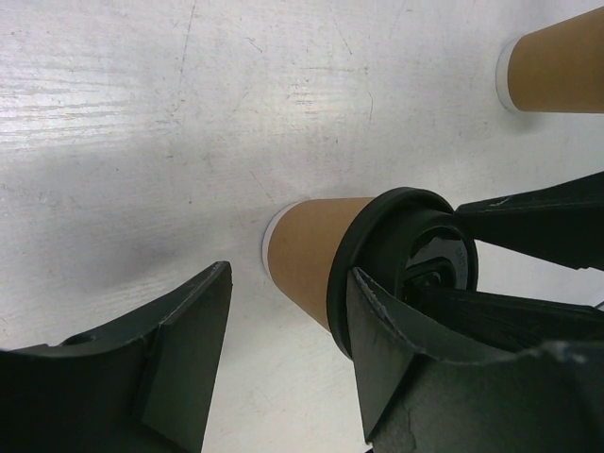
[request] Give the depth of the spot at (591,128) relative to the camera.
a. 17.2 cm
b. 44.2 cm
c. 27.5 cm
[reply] b
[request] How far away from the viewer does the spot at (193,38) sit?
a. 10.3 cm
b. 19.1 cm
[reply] b
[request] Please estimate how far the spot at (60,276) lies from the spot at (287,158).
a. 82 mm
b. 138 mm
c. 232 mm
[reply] b
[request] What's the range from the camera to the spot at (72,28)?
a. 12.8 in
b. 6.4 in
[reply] b
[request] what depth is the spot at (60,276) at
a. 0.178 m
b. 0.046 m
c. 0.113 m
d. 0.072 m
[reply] a
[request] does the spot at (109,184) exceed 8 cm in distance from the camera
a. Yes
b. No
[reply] a
